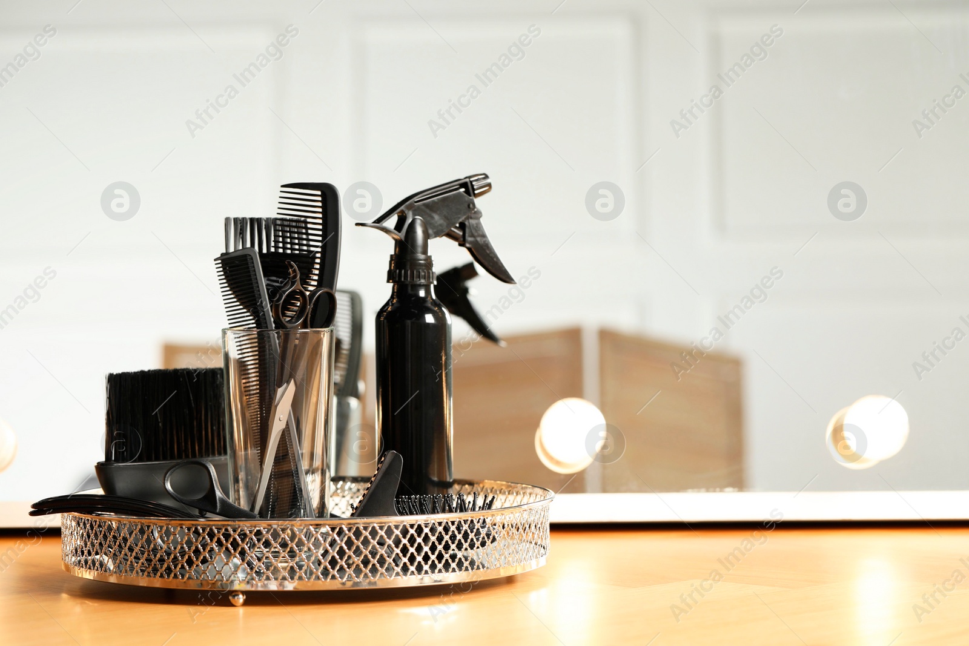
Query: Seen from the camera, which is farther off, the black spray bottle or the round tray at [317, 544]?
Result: the black spray bottle
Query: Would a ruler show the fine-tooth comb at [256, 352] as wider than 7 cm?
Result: nope
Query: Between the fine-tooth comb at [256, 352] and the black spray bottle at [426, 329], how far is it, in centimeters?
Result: 12.1 cm
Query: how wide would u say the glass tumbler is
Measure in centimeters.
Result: 6.9 cm
